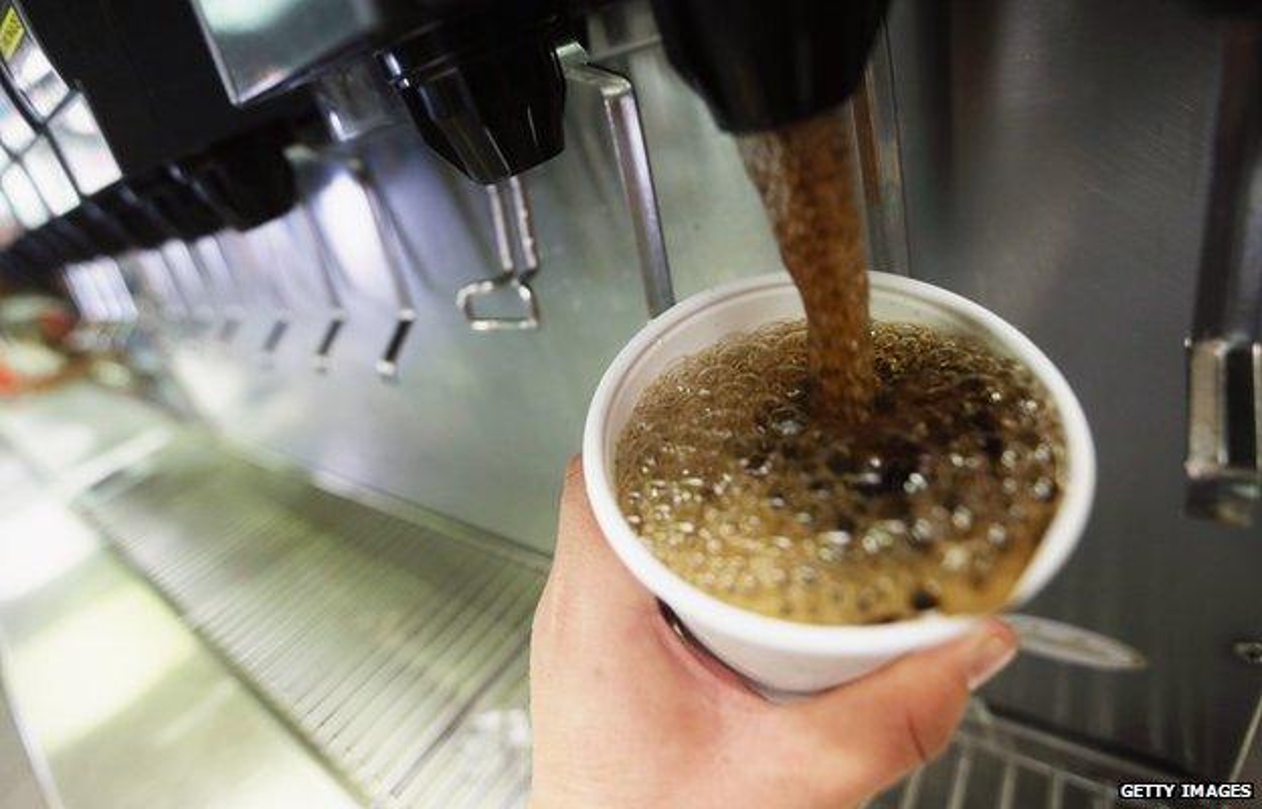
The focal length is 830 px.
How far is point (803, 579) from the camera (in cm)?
14.2
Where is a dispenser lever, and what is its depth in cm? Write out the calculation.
Position in the image: (391, 265)
Edge pixels: (358, 158), (397, 377)
Span in pixels = √((397 − 358)² + (377 − 158)²) = 222 px
Physical span ≈ 9.0 cm
Distance from the camera = focal length × physical span ÷ span in pixels = 830 × 9.0 ÷ 222 = 33.6 cm
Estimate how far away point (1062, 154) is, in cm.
18.9
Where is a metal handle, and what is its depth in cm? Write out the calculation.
Position in the image: (629, 170)
Edge pixels: (577, 43), (670, 306)
Span in pixels = √((670 − 577)² + (306 − 43)²) = 279 px
Physical span ≈ 7.7 cm
Distance from the camera = focal length × physical span ÷ span in pixels = 830 × 7.7 ÷ 279 = 22.9 cm
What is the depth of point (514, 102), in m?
0.183
